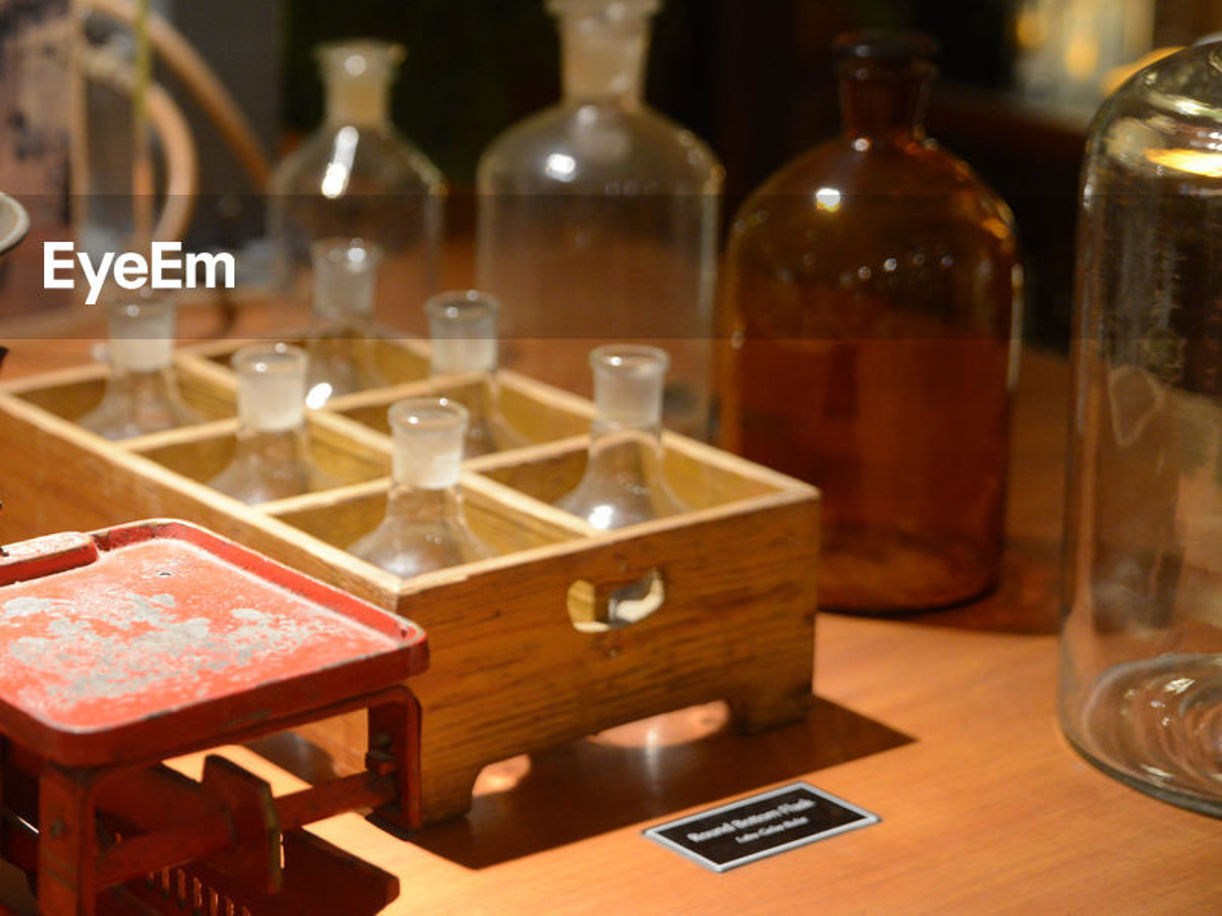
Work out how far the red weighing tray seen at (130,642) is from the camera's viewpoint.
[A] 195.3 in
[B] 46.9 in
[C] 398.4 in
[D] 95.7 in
[B]

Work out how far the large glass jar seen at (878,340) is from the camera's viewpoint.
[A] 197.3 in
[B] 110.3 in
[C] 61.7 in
[C]

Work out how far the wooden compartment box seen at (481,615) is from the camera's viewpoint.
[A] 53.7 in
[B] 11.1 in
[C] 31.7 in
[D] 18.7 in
[A]

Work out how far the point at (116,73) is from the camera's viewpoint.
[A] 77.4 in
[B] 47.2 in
[A]

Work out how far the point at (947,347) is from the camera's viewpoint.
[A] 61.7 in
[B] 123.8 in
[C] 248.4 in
[A]

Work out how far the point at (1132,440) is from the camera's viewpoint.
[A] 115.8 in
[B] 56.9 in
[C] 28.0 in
[B]

